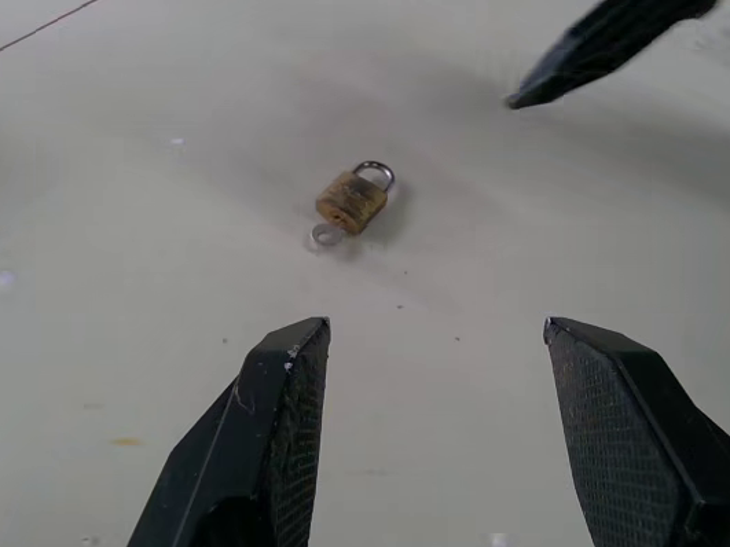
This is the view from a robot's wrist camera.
**Give the depth of pixel <718, 127> relative to the camera. I need it in cm.**
The camera is separated from pixel <718, 127> by 32.5 centimeters.

**Camera distance of pixel <216, 418> (cm)?**
Seen from the camera, pixel <216, 418> lies at a depth of 6.9 centimeters.

**How far does the camera sit from pixel <708, 422> (cm)?**
The camera is separated from pixel <708, 422> by 6.3 centimeters.

**Let me check the distance from pixel <660, 366> to pixel <708, 422>. I need it in cm.**
The Euclidean distance from pixel <660, 366> to pixel <708, 422> measures 1.1 centimeters.

**Measure pixel <392, 279> to pixel <164, 128>, straight line. I need it in cm.**
The distance from pixel <392, 279> to pixel <164, 128> is 12.8 centimeters.

**How do pixel <234, 477> and pixel <164, 128> compare, which is closer to the camera?**
Depth-wise, of pixel <234, 477> and pixel <164, 128>, the nearer is pixel <234, 477>.

